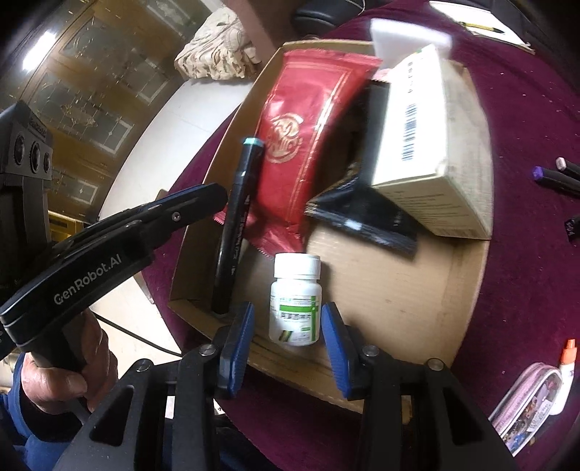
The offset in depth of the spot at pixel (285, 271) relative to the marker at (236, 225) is -27 millimetres.
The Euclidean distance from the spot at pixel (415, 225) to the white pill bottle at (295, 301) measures 86 millimetres.
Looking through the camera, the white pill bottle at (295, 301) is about 126 millimetres away.
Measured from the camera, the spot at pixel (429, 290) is 129 millimetres away.
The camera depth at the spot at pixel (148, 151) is 1848 millimetres.
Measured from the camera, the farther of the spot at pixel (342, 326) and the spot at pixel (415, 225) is the spot at pixel (415, 225).
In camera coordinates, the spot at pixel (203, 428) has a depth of 41 millimetres.
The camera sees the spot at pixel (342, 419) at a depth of 135 millimetres.
